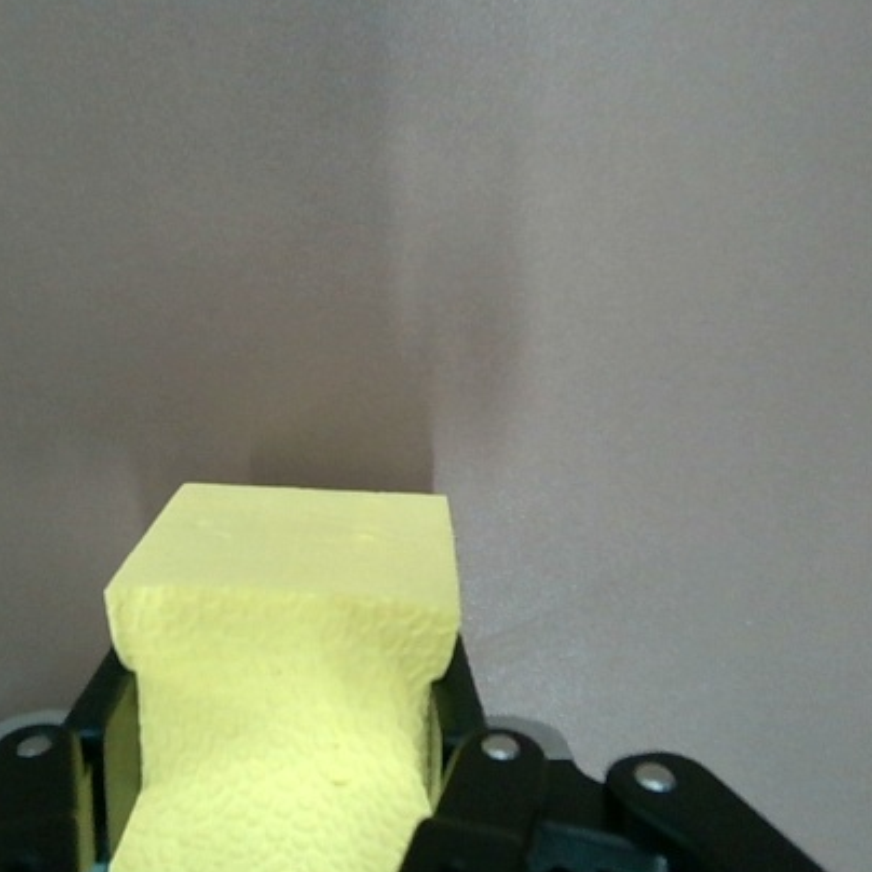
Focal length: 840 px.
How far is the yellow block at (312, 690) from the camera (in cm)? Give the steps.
Actual size: about 4.7 cm
Edges: (139, 690), (428, 690)
Size in pixels = 428 - 139 = 289 px
Depth = focal length * actual size / size in pixels = 840 * 4.7 / 289 = 13.7 cm
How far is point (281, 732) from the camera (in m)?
0.136
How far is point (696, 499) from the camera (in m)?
0.202
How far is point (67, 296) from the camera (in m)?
0.201
